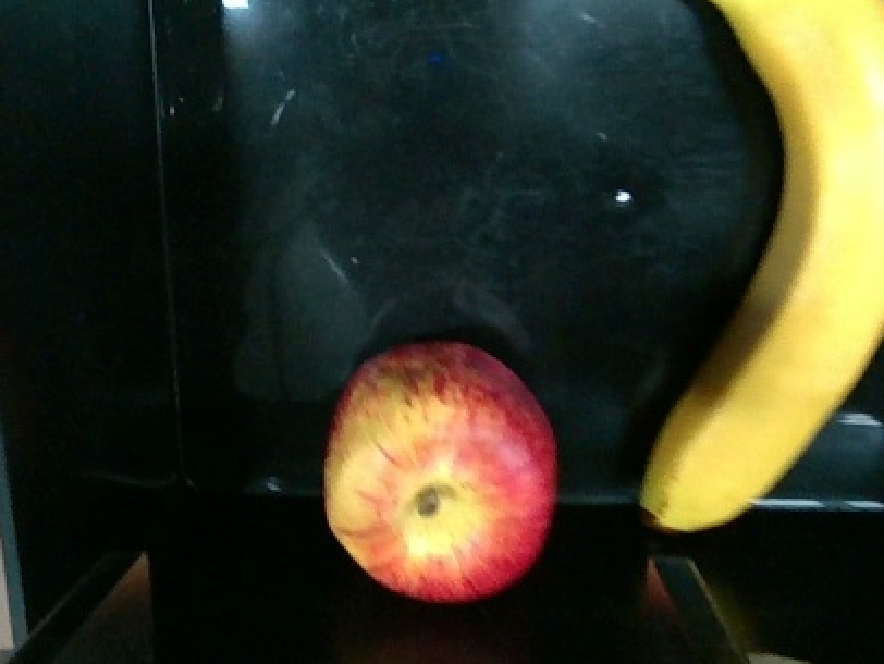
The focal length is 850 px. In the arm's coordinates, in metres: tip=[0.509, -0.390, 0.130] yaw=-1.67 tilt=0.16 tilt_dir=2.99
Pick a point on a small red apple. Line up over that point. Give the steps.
Small red apple: pixel (440, 443)
Going straight down, the gripper lands at: (414, 450)
Gap right in the image ~ 0.008 m
Gap up in the image ~ 0.001 m
Image right, in the arm's axes = (cos(yaw), sin(yaw)) = (cos(-1.67), sin(-1.67)) = (-0.099, -0.995)
Image up, in the arm's axes = (-sin(yaw), cos(yaw)) = (0.995, -0.099)
Move = gap right * image right + gap up * image up = 0.008 * (-0.099, -0.995) + 0.001 * (0.995, -0.099) = (0.000, -0.008) m
Goal = tip + move = (0.509, -0.390) + (0.000, -0.008) = (0.509, -0.398) m
Length of the move = sqrt(0.000**2 + (-0.008)**2) = 0.008 m
Lined up already (within 0.02 m)? 0.008 < 0.02, so yes
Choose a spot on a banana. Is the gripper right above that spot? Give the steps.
Banana: pixel (828, 44)
Going straight down, the gripper lands at: (414, 450)
Gap right in the image ~ 0.114 m
Gap up in the image ~ 0.104 m
Image right, in the arm's axes = (cos(yaw), sin(yaw)) = (cos(-1.67), sin(-1.67)) = (-0.099, -0.995)
Image up, in the arm's axes = (-sin(yaw), cos(yaw)) = (0.995, -0.099)
Move = gap right * image right + gap up * image up = 0.114 * (-0.099, -0.995) + 0.104 * (0.995, -0.099) = (0.092, -0.124) m
Goal = tip + move = (0.509, -0.390) + (0.092, -0.124) = (0.601, -0.514) m
Length of the move = sqrt(0.092**2 + (-0.124)**2) = 0.154 m
Lined up (within 0.02 m)? 0.154 >= 0.02, so no
